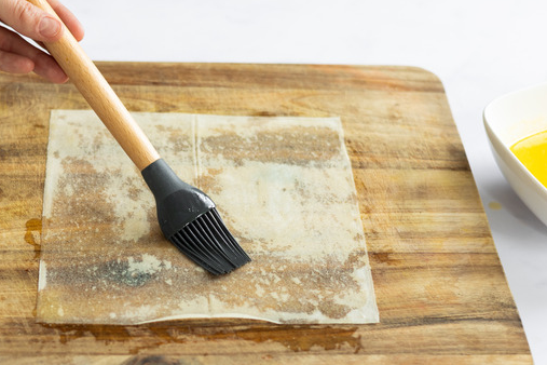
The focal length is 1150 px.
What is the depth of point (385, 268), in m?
0.74
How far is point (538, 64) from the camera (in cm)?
93.8
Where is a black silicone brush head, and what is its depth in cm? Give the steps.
Location: (192, 221)
Edge pixels: (147, 166), (232, 270)
Size in the image = √((232 - 147)² + (270 - 166)²) = 134 px
Real size ≈ 8.5 cm
Distance from the camera = focal length × real size / size in the image = 1150 × 8.5 / 134 = 72.9 cm
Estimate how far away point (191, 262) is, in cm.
73.0
